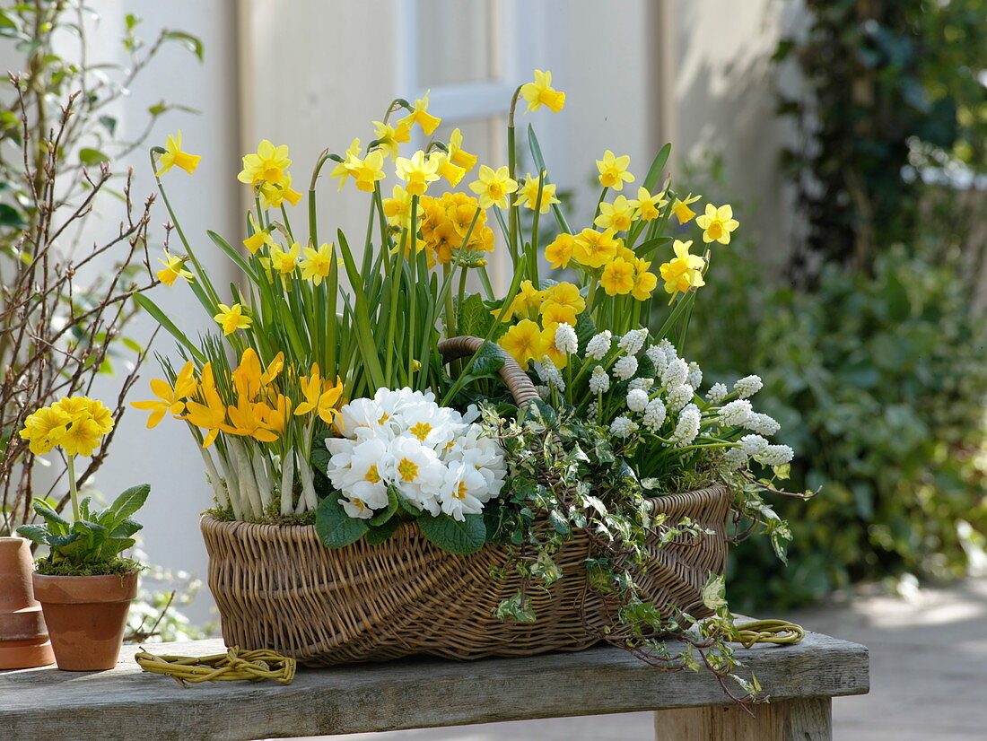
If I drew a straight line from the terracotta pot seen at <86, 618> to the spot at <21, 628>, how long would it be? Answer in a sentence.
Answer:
The terracotta pot seen at <86, 618> and the spot at <21, 628> are 0.08 meters apart.
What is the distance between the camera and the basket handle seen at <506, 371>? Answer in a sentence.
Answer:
In camera coordinates, the basket handle seen at <506, 371> has a depth of 1.57 meters.
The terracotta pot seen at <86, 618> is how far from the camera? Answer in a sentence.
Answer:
The terracotta pot seen at <86, 618> has a depth from the camera of 1.58 meters.
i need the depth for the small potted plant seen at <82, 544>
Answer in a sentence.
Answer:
The camera sees the small potted plant seen at <82, 544> at a depth of 1.59 meters.
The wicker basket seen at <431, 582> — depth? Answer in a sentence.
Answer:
From the lens, the wicker basket seen at <431, 582> is about 1.53 meters away.
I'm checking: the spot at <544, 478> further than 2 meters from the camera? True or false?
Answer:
False.
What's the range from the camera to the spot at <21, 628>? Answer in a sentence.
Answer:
The range from the camera to the spot at <21, 628> is 1.62 meters.
